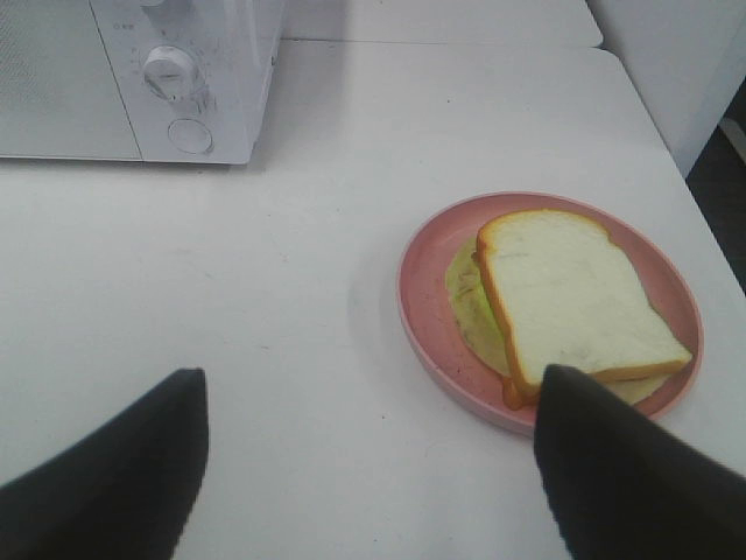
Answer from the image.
1. If this image were shown on a transparent display and viewed from its back, is the sandwich to the left or right of the round button @ (189, 137)?
left
2. If the photo were rotated 180 degrees, would the sandwich be to the right or left of the round button @ (189, 137)?
left
